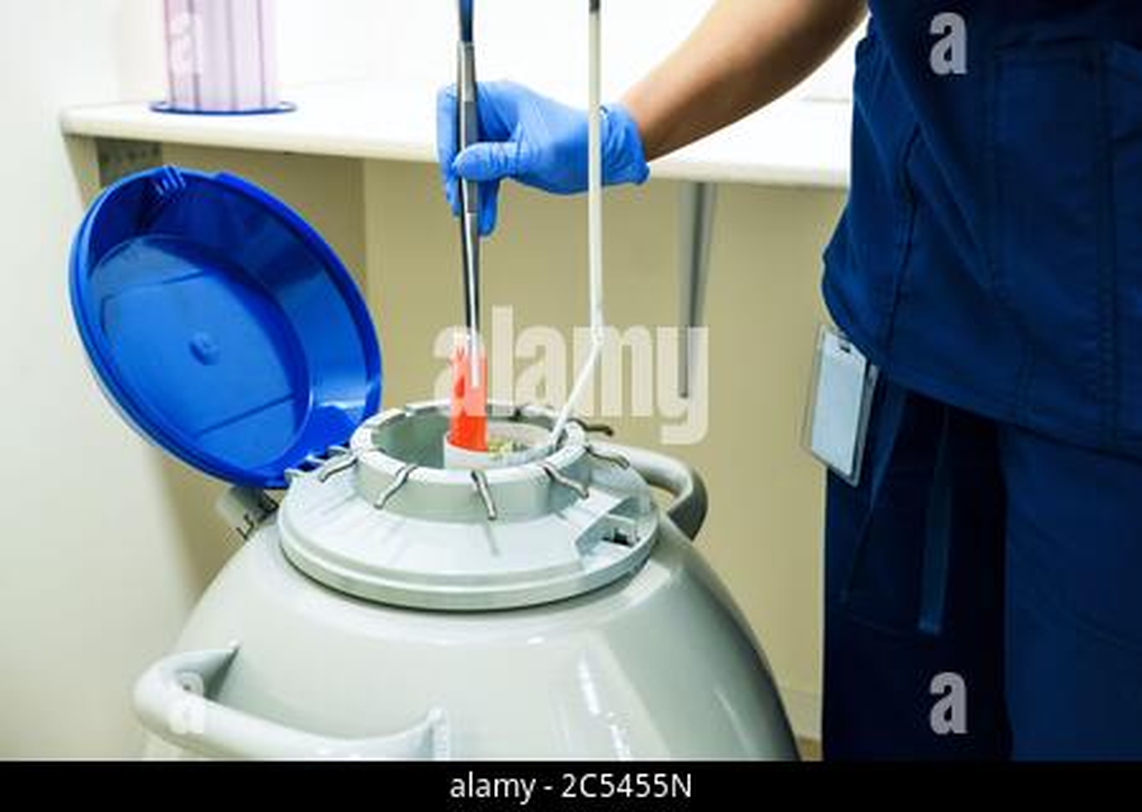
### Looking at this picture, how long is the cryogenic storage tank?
About 0.62 meters, I think.

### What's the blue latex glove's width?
My estimate is 0.12 meters.

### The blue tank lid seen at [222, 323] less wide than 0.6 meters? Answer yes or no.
yes

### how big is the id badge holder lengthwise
Somewhere around 0.12 meters.

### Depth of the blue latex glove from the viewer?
1.38 meters, roughly.

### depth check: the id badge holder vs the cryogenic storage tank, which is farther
Probably the id badge holder.

